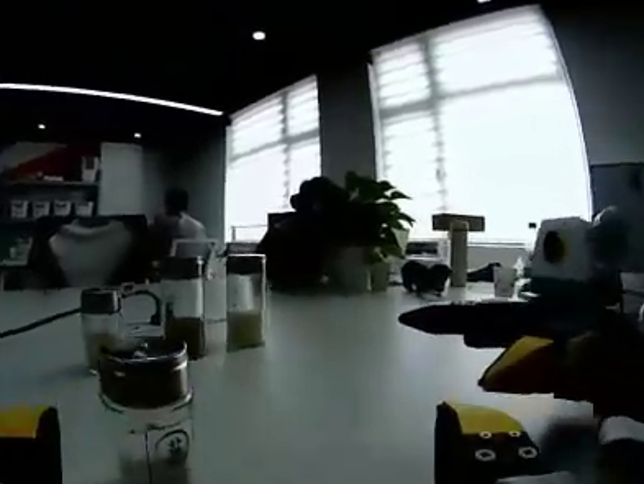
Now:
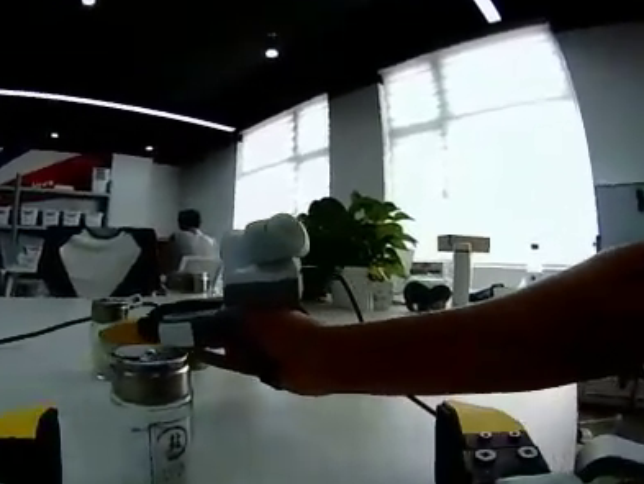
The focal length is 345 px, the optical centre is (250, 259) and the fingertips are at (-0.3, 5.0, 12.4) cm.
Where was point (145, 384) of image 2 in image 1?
[140, 384]
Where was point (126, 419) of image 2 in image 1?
[123, 421]
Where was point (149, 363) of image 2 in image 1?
[144, 359]
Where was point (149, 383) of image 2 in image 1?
[146, 382]
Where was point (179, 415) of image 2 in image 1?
[179, 418]
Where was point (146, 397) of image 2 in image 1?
[143, 399]
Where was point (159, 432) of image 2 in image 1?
[159, 437]
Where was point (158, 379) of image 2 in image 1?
[156, 378]
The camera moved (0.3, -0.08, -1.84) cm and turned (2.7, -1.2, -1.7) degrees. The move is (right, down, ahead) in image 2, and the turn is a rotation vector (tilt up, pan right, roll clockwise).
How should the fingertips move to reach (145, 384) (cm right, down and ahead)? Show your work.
Match in image 1: (140, 384)
Lens distortion: significant, but it mostly cancels in the depth
With the camera's turn undone = (140, 384) rotated by (-2.7, 1.2, 1.7) degrees = (142, 399)
Parallax in y = 399 − 384 = 15 px
Pixels from centre = 399 − 259 = 140 px
Depth = (focal length × move down − pixels from centre × move ahead) ÷ parallax = (345 × (-0.08) − 140 × (-1.84)) ÷ 15 = (-27.6 − (-257.6)) ÷ 15 = 230 ÷ 15 = 15.3 cm
Right of the camera ≈ -5.1 cm
Down from the camera ≈ 6.1 cm
Offset = (right, down, depth) − fingertips = (-5.1, 6.1, 15.3) − (-0.3, 5.0, 12.4) = (-4.8, 1.1, 2.9) cm
Between the fingers? no
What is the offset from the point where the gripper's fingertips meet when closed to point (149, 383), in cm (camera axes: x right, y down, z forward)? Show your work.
Match in image 1: (146, 382)
Lens distortion: small
With the camera's turn undone = (146, 382) rotated by (-2.7, 1.2, 1.7) degrees = (148, 397)
Parallax in y = 397 − 383 = 14 px
Pixels from centre = 397 − 259 = 138 px
Depth = (focal length × move down − pixels from centre × move ahead) ÷ parallax = (345 × (-0.08) − 138 × (-1.84)) ÷ 14 = (-27.6 − (-253.92)) ÷ 14 = 226.32 ÷ 14 = 16.2 cm
Right of the camera ≈ -5.1 cm
Down from the camera ≈ 6.3 cm
Offset = (right, down, depth) − fingertips = (-5.1, 6.3, 16.2) − (-0.3, 5.0, 12.4) = (-4.8, 1.3, 3.8) cm
Between the fingers? no
